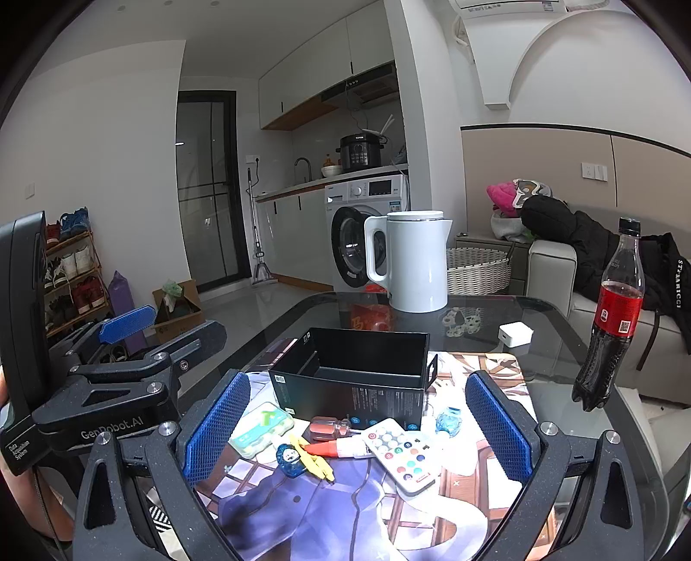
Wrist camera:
Q: Guess how far the red insert at (329,427) is from the lens. [inches] A rough figure will do. Format: JSON
A: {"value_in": 10}
Q: Q: distance between the blue round trinket at (290,460) and the small white cube at (515,335), in inches? A rough figure will do. Format: JSON
A: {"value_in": 16}
Q: From where the camera sits, does the spot at pixel (535,272) lie nearer than the small white cube at (515,335)? Format: JSON
A: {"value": false}
Q: Let me check the distance from the printed mat at (328,514) to the spot at pixel (314,96). [inches] A rough figure will do. Format: JSON
A: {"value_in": 96}
Q: how far away is the white kettle at (413,261) from the red insert at (329,427)
[inches] A rough figure will do. Format: JSON
A: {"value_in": 16}
Q: Any idea how far the black box at (352,371) is from the white remote at (403,455), in inches? A rough figure will do. Format: JSON
A: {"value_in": 7}
Q: Roughly how far is the spot at pixel (184,213) from the orange-tipped tube at (341,450) in the actual scene, in inches? A rough figure will do. Format: JSON
A: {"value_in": 102}
